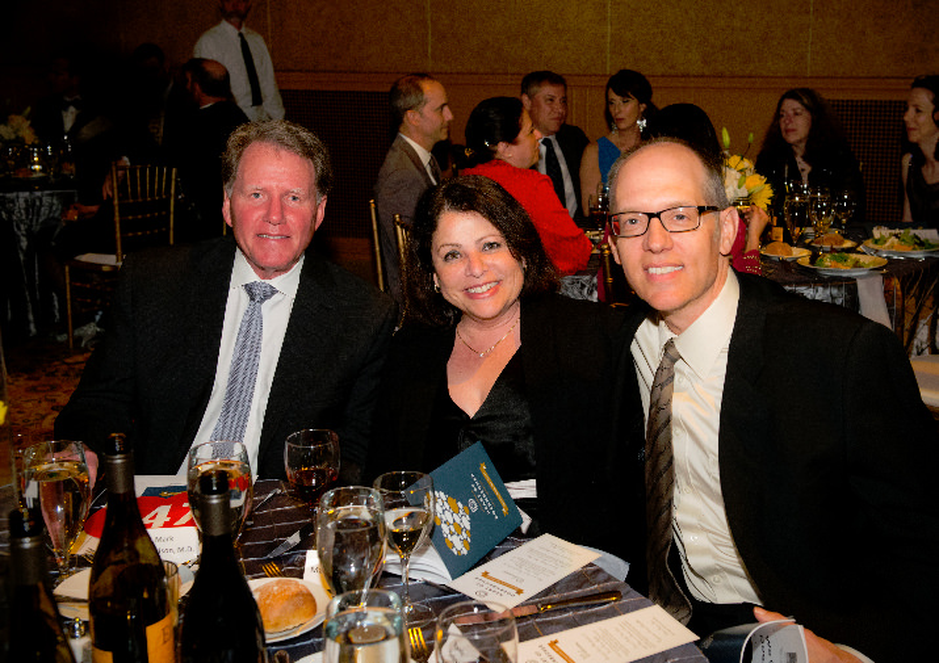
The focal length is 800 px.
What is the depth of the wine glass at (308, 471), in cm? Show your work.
Opposite edges: (311, 429), (312, 505)
True size ≈ 14.6 cm
Size in pixels = √((312 - 311)² + (505 - 429)²) = 76 px
Distance from the camera = focal length · true size / size in pixels = 800 · 14.6 / 76 = 153.7 cm
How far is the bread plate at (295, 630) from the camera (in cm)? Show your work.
Opposite edges: (253, 597), (330, 597)
True size ≈ 11.5 cm
Size in pixels = 330 - 253 = 77 px
Distance from the camera = focal length · true size / size in pixels = 800 · 11.5 / 77 = 119.5 cm
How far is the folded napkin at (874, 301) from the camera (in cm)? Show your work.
Opposite edges: (878, 274), (889, 328)
True size ≈ 24.5 cm
Size in pixels = √((889 - 878)² + (328 - 274)²) = 55 px
Distance from the camera = focal length · true size / size in pixels = 800 · 24.5 / 55 = 356.4 cm
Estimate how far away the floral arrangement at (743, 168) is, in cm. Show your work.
Opposite edges: (722, 132), (773, 196)
True size ≈ 37.6 cm
Size in pixels = √((773 - 722)² + (196 - 132)²) = 82 px
Distance from the camera = focal length · true size / size in pixels = 800 · 37.6 / 82 = 366.8 cm
